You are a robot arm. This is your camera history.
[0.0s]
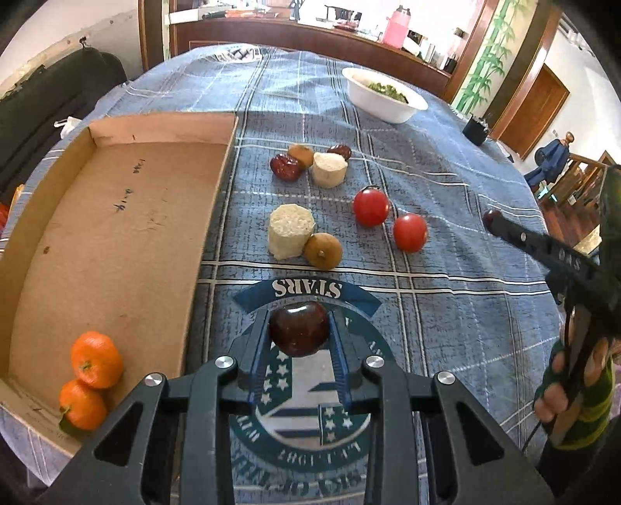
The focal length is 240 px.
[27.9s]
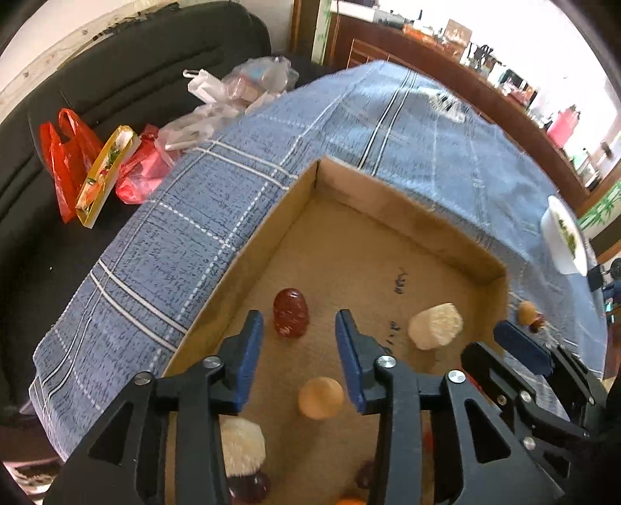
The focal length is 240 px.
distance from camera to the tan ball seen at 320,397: 116 mm
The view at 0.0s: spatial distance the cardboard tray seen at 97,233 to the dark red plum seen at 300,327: 186 mm
